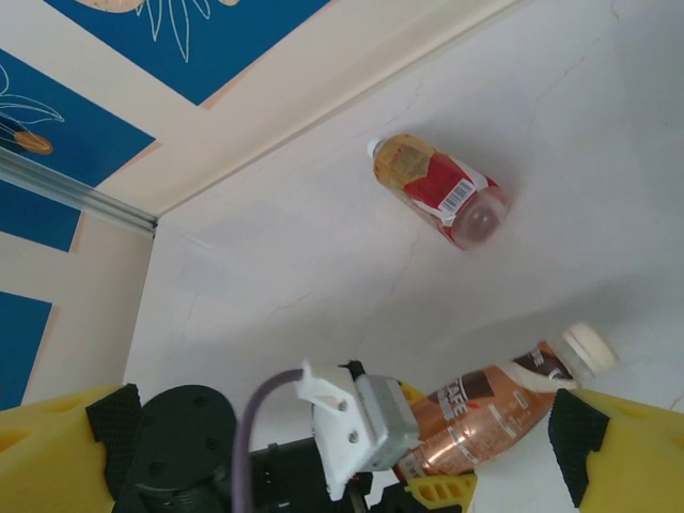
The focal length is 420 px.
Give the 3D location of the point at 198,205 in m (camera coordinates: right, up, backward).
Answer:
(-0.281, 0.101, -0.832)

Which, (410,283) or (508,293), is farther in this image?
(410,283)

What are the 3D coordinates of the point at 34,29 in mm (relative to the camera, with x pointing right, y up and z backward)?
(-401, 299, -547)

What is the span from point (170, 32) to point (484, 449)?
1.953 feet

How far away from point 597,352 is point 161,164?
2.517ft

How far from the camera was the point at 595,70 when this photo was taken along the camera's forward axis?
0.396 metres

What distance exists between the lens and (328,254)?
0.543 metres

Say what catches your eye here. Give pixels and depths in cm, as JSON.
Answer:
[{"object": "gripped bottle", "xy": [481, 410], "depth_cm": 27.0}]

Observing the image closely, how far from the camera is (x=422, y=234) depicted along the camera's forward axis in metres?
0.459

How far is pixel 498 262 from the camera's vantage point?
39.3 centimetres

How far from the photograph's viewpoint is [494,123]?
0.449 meters

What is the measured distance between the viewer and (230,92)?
638 mm

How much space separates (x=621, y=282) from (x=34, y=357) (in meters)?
0.885

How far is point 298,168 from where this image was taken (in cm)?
65.4

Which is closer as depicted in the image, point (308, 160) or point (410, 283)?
point (410, 283)

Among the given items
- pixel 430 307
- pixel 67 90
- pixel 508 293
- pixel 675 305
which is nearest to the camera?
pixel 675 305

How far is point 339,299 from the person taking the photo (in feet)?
1.655

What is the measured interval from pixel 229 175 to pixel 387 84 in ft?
1.185
